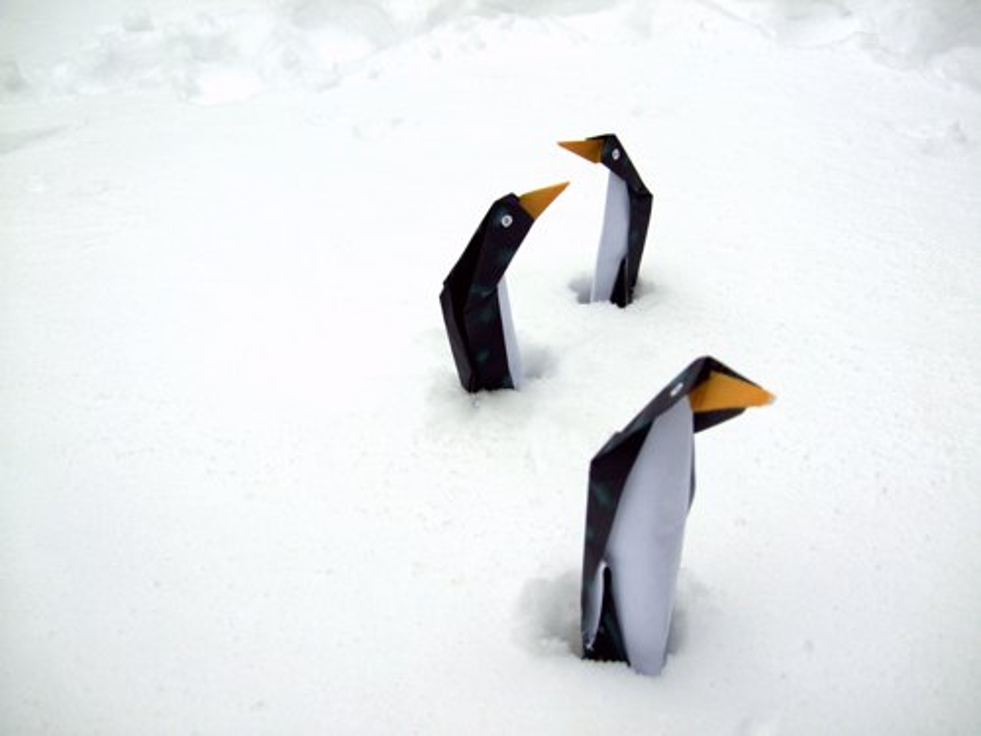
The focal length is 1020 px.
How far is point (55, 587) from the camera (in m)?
0.425
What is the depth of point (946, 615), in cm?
39.8
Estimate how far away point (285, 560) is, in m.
0.430
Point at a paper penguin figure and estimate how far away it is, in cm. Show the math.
Position in the image: (648, 511)
Endpoints: (601, 656), (703, 358)
Apparent size = sqrt((703 - 601)^2 + (656 - 358)^2) = 315 px
Real size ≈ 11.0 cm
Distance = focal length * real size / apparent size = 1020 * 11.0 / 315 = 35.6 cm
